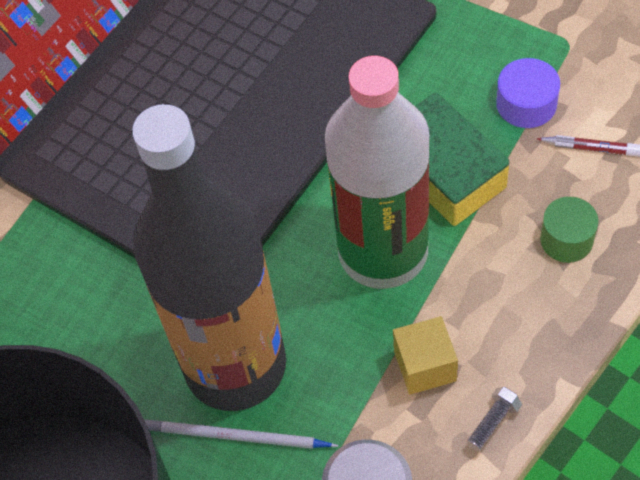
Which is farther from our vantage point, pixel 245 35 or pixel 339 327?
pixel 245 35

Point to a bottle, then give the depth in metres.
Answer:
(205, 271), 0.738 metres

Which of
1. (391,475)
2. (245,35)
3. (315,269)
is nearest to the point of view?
(391,475)

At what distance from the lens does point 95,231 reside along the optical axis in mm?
978

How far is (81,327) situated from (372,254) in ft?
0.746

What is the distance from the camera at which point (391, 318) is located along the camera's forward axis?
3.069ft

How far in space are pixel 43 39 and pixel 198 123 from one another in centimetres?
14.2

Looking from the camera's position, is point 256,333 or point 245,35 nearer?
point 256,333

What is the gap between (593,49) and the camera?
104.5 cm

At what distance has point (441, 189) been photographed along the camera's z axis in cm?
94.3

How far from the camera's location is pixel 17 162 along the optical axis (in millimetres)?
1013

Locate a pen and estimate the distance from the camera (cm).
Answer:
(236,434), 89.1 cm

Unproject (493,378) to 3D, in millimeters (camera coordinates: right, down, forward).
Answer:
(124, 99, 908)

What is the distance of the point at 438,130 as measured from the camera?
0.968m

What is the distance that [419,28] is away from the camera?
105.1 centimetres

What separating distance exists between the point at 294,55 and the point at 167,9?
0.121 m

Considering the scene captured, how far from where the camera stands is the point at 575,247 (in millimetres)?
929

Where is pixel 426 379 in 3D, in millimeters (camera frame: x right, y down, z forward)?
(75, 98, 889)

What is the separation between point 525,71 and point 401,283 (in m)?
0.201
